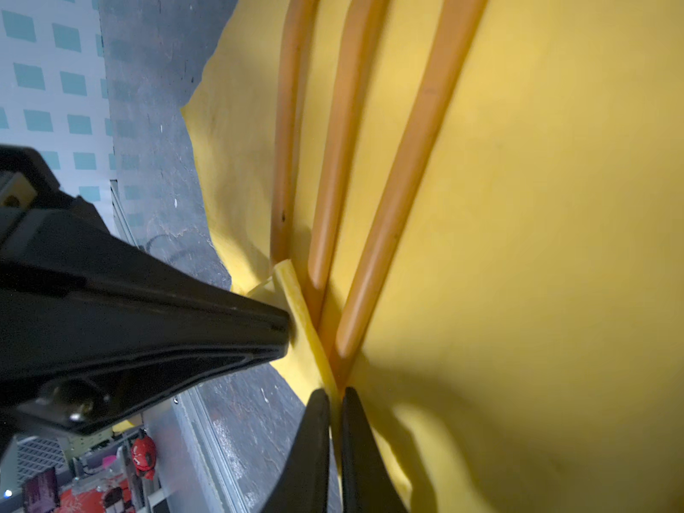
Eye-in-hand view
Input: Which one is more distant from the lens: the spot at pixel 508,313 or the spot at pixel 219,440?
Output: the spot at pixel 219,440
Input: Guess how far the spot at pixel 388,458 is from the lens. [mm]
Output: 94mm
Input: I'm trying to figure out how much farther back the spot at pixel 411,459 is than the spot at pixel 487,304. Any idea? [mm]
Output: 23mm
Input: Where along the depth axis is the spot at pixel 308,306, counting from the camera? [mm]
Output: 105mm
